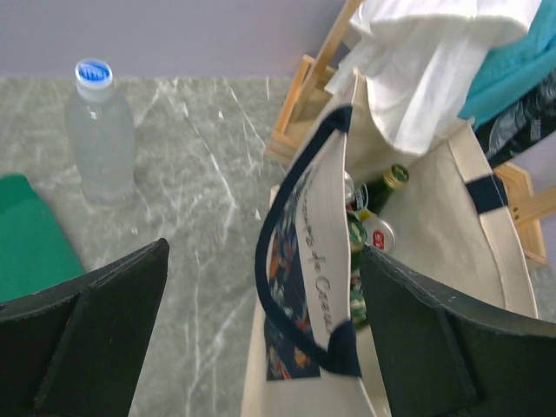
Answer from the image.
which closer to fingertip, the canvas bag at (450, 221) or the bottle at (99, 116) bottle
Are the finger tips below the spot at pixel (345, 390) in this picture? no
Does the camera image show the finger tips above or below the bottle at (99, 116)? below
